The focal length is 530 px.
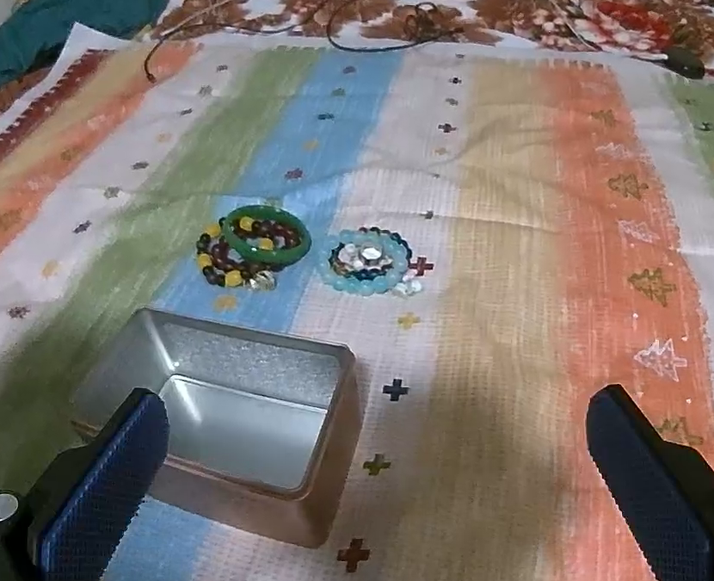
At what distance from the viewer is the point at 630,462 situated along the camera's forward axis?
0.289ft

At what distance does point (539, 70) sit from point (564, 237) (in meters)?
0.354

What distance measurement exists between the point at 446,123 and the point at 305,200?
7.77 inches

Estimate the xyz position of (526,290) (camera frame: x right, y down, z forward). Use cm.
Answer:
(12.6, 0.1, 38.1)

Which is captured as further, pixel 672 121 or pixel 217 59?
pixel 217 59

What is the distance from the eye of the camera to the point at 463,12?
31.02 inches

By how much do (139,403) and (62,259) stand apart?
16.33 inches

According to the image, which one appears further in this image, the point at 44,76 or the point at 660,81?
the point at 44,76

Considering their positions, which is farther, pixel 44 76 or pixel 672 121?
pixel 44 76

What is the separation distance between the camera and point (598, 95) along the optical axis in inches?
23.43

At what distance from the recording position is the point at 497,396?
322mm

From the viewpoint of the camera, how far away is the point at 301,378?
307mm

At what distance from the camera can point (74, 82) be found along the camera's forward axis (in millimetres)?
757

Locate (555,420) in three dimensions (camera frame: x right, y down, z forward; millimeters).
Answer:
(122, 82, 306)

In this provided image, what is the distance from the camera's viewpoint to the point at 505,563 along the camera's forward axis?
9.64 inches

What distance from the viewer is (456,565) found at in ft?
0.804

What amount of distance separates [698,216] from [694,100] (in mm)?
282
